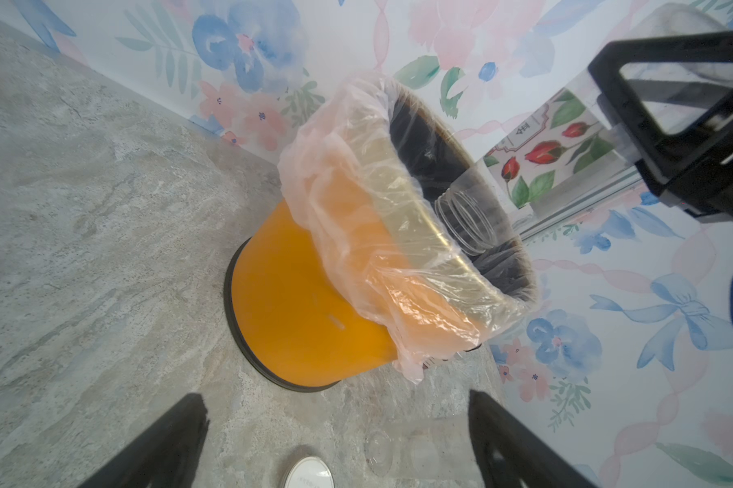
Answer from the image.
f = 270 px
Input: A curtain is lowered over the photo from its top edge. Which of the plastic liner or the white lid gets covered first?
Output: the plastic liner
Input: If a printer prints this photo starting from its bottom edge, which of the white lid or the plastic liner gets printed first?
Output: the white lid
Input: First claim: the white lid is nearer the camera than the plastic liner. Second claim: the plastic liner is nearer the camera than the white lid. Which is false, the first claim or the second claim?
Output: the first claim
